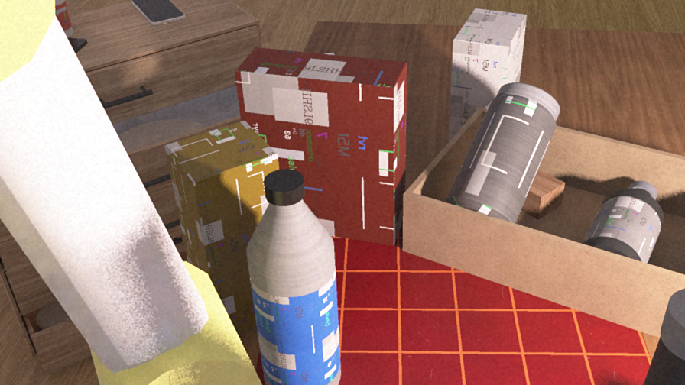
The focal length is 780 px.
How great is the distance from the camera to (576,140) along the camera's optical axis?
0.88 meters

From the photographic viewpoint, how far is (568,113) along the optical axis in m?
1.06

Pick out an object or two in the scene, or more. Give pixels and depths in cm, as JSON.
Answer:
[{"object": "box", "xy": [334, 134], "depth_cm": 77.8}, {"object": "jar", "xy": [506, 152], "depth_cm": 76.5}, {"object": "bottle", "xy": [293, 288], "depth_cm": 59.3}]

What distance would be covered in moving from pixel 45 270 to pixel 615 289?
0.51 m

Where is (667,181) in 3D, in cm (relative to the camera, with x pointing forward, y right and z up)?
(84.6, 35.3, 1.2)

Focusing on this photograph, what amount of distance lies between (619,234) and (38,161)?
0.56 meters

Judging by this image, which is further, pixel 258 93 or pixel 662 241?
pixel 662 241

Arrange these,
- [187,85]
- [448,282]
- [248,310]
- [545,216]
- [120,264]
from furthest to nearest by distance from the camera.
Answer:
[187,85]
[545,216]
[448,282]
[248,310]
[120,264]

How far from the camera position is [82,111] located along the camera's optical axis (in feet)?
1.23

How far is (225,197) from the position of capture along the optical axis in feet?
2.14

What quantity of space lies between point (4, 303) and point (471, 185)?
1.52 metres

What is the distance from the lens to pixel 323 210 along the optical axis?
2.755 ft

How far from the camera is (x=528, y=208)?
2.852 feet

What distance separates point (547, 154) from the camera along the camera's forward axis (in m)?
0.91

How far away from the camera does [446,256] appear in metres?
0.81

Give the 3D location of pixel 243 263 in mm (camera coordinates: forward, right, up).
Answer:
(701, -89, -64)

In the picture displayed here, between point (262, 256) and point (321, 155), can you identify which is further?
point (321, 155)

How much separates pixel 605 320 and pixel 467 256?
0.14 meters
